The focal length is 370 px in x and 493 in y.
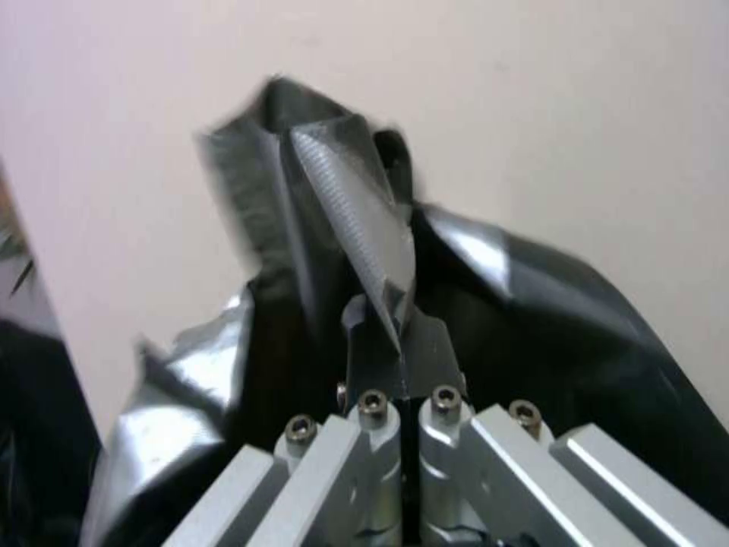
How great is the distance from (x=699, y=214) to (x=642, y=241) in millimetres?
32

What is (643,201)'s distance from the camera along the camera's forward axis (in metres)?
0.246

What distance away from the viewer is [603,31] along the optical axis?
0.793ft

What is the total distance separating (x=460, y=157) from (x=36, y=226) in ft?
2.462

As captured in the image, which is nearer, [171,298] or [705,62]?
[705,62]

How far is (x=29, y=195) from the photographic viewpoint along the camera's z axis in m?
0.651

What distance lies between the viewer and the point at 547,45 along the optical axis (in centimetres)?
25.6

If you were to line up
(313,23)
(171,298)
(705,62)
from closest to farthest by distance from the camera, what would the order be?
(705,62) → (313,23) → (171,298)

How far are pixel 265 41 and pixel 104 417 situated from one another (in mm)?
500

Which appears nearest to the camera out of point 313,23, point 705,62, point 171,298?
point 705,62

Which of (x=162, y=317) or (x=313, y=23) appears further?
(x=162, y=317)

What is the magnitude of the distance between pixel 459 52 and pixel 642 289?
7.22 inches

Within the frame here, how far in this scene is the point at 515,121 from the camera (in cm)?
27.2

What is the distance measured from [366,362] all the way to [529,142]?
21.7 centimetres

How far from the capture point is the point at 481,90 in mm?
278

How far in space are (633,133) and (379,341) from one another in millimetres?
230

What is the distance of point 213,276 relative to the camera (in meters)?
0.425

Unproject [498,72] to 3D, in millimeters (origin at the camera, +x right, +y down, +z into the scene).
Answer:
(99, -112, 272)

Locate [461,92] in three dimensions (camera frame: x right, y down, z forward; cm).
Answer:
(7.4, -10.6, 28.5)

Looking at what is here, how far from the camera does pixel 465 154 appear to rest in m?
0.290

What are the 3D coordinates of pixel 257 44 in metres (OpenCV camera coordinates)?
(-0.106, -0.170, 0.361)

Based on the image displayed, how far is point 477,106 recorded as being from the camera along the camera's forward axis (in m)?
0.281
